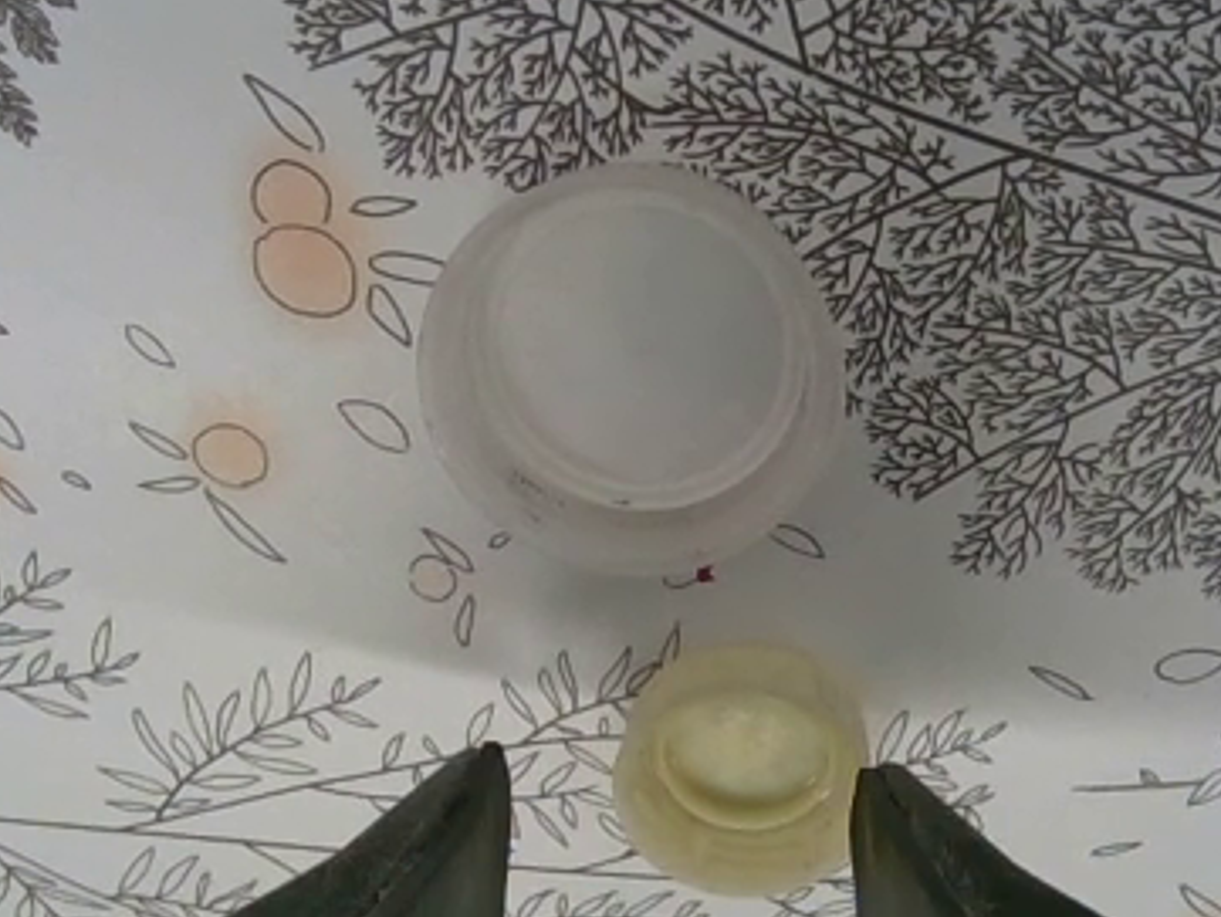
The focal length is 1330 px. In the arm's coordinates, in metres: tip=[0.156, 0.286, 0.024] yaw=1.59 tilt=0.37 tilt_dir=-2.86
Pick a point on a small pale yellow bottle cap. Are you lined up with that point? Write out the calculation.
Small pale yellow bottle cap: at (742, 763)
Where the gripper would land: (687, 734)
Error right in the picture ≈ 0.007 m
Error up in the picture ≈ -0.003 m
Picture right, in the arm's axes = (cos(yaw), sin(yaw)) = (cos(1.59), sin(1.59)) = (-0.019, 1.000)
Picture up, in the arm's axes = (-sin(yaw), cos(yaw)) = (-1.000, -0.019)
Move = error right * picture right + error up * picture up = 0.007 * (-0.019, 1.000) + (-0.003) * (-1.000, -0.019) = (0.003, 0.007) m
New position = tip + move = (0.156, 0.286) + (0.003, 0.007) = (0.159, 0.293) m
Distance to move = sqrt(0.003^2 + 0.007^2) = 0.008 m
Lined up (within 0.02 m)? 0.008 < 0.02, so yes
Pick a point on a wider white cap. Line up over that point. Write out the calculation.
Wider white cap: at (630, 370)
Where the gripper would land: (687, 734)
Error right in the picture ≈ -0.005 m
Error up in the picture ≈ 0.045 m
Picture right, in the arm's axes = (cos(yaw), sin(yaw)) = (cos(1.59), sin(1.59)) = (-0.019, 1.000)
Picture up, in the arm's axes = (-sin(yaw), cos(yaw)) = (-1.000, -0.019)
Move = error right * picture right + error up * picture up = -0.005 * (-0.019, 1.000) + 0.045 * (-1.000, -0.019) = (-0.045, -0.006) m
New position = tip + move = (0.156, 0.286) + (-0.045, -0.006) = (0.111, 0.280) m
Distance to move = sqrt((-0.045)^2 + (-0.006)^2) = 0.045 m
Already lined up (within 0.02 m)? 0.045 >= 0.02, so no
